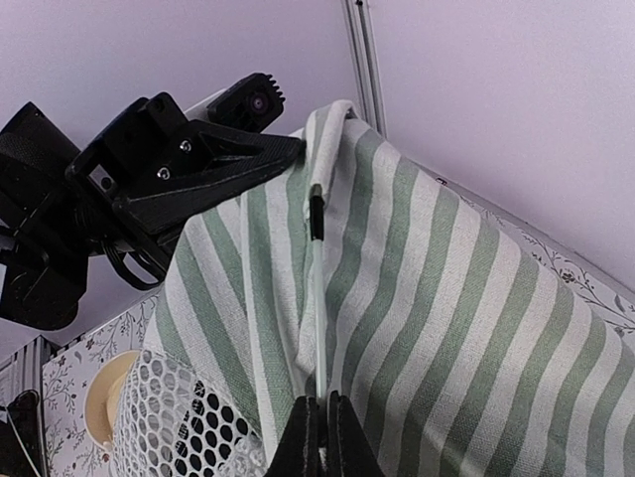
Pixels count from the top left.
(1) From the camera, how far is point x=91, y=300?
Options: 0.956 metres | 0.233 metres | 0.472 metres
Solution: 0.472 metres
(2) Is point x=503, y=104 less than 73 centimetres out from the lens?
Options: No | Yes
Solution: Yes
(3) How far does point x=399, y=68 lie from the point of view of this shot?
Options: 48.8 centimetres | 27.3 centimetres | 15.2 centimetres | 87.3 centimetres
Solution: 48.8 centimetres
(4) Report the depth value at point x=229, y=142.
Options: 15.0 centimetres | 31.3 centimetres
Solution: 15.0 centimetres
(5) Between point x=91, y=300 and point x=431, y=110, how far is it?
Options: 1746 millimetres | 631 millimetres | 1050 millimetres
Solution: 631 millimetres
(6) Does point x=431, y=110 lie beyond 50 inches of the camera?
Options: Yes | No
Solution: No
